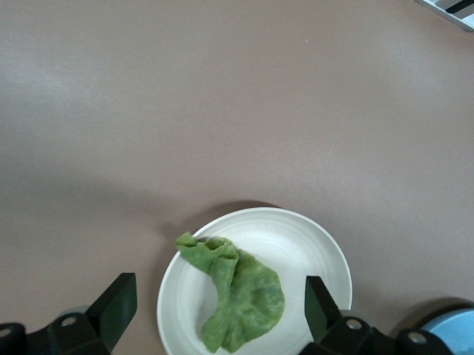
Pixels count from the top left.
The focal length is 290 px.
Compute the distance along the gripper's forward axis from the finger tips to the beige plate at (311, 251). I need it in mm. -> Roughly 135 mm.
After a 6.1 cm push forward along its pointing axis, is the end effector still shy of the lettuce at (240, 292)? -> Yes
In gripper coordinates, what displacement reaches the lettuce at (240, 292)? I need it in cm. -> Go 1.1 cm right, 6.2 cm down and 12.1 cm forward.
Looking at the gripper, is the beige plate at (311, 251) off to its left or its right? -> Right, as far as I can tell.
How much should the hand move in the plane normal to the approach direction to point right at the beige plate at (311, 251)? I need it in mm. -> Move 86 mm right and 23 mm down.
